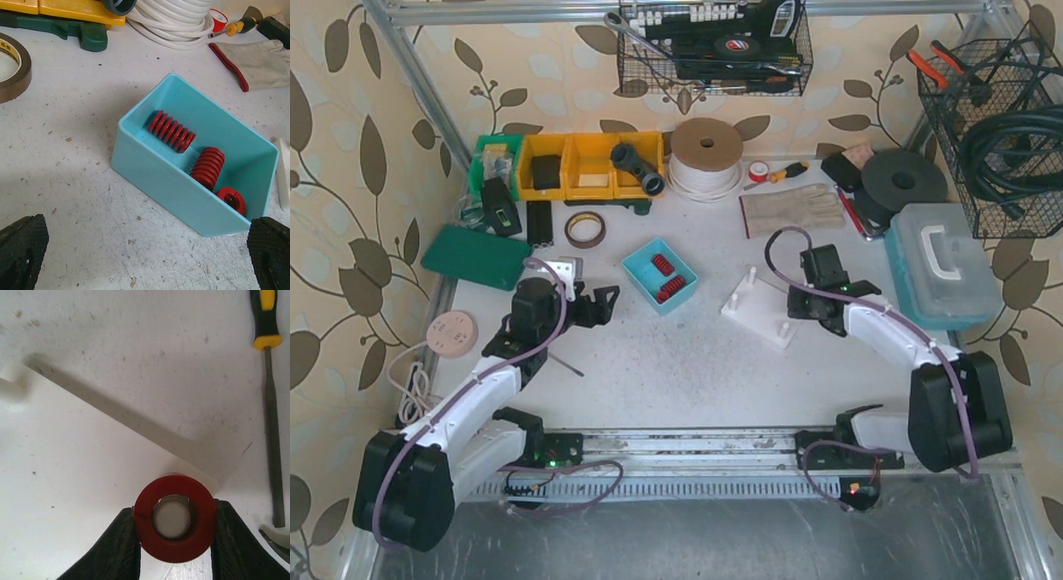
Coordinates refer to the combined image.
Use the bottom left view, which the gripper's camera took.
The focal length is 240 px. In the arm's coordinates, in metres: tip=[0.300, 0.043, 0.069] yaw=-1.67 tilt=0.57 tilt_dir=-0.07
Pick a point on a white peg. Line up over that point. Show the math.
White peg: pixel (172, 518)
Where the gripper would land: (171, 514)
Error right in the image ≈ 0.001 m
Error up in the image ≈ 0.001 m
Image right, in the arm's axes = (cos(yaw), sin(yaw)) = (cos(-1.67), sin(-1.67)) = (-0.099, -0.995)
Image up, in the arm's axes = (-sin(yaw), cos(yaw)) = (0.995, -0.099)
Move = error right * image right + error up * image up = 0.001 * (-0.099, -0.995) + 0.001 * (0.995, -0.099) = (0.001, -0.001) m
Goal = tip + move = (0.300, 0.043) + (0.001, -0.001) = (0.301, 0.042) m
Length of the move = sqrt(0.001^2 + (-0.001)^2) = 0.001 m
Lined up before moving (within 0.02 m)? 0.001 < 0.02, so yes
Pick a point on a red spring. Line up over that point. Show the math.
Red spring: pixel (174, 551)
Where the gripper would land: (171, 514)
Error right in the image ≈ 0.001 m
Error up in the image ≈ -0.011 m
Image right, in the arm's axes = (cos(yaw), sin(yaw)) = (cos(-1.67), sin(-1.67)) = (-0.099, -0.995)
Image up, in the arm's axes = (-sin(yaw), cos(yaw)) = (0.995, -0.099)
Move = error right * image right + error up * image up = 0.001 * (-0.099, -0.995) + (-0.011) * (0.995, -0.099) = (-0.011, 0.000) m
Goal = tip + move = (0.300, 0.043) + (-0.011, 0.000) = (0.289, 0.043) m
Length of the move = sqrt((-0.011)^2 + 0.000^2) = 0.011 m
Lined up before moving (within 0.02 m)? 0.011 < 0.02, so yes
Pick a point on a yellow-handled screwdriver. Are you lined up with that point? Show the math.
Yellow-handled screwdriver: pixel (267, 380)
Where the gripper would land: (171, 514)
Error right in the image ≈ 0.062 m
Error up in the image ≈ 0.073 m
Image right, in the arm's axes = (cos(yaw), sin(yaw)) = (cos(-1.67), sin(-1.67)) = (-0.099, -0.995)
Image up, in the arm's axes = (-sin(yaw), cos(yaw)) = (0.995, -0.099)
Move = error right * image right + error up * image up = 0.062 * (-0.099, -0.995) + 0.073 * (0.995, -0.099) = (0.066, -0.069) m
Goal = tip + move = (0.300, 0.043) + (0.066, -0.069) = (0.366, -0.026) m
Length of the move = sqrt(0.066^2 + (-0.069)^2) = 0.095 m
Lined up (within 0.02 m)? 0.095 >= 0.02, so no
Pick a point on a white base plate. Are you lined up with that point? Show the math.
White base plate: pixel (69, 472)
Where the gripper would land: (171, 514)
Error right in the image ≈ -0.067 m
Error up in the image ≈ 0.014 m
Image right, in the arm's axes = (cos(yaw), sin(yaw)) = (cos(-1.67), sin(-1.67)) = (-0.099, -0.995)
Image up, in the arm's axes = (-sin(yaw), cos(yaw)) = (0.995, -0.099)
Move = error right * image right + error up * image up = -0.067 * (-0.099, -0.995) + 0.014 * (0.995, -0.099) = (0.021, 0.065) m
Goal = tip + move = (0.300, 0.043) + (0.021, 0.065) = (0.321, 0.108) m
Length of the move = sqrt(0.021^2 + 0.065^2) = 0.068 m
Lined up (within 0.02 m)? 0.068 >= 0.02, so no
